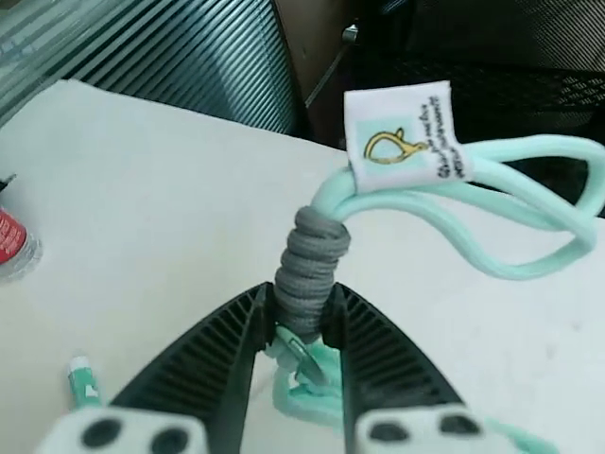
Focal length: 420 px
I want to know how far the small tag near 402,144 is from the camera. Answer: Approximately 11.4 centimeters.
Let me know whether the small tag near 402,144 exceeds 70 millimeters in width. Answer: nope
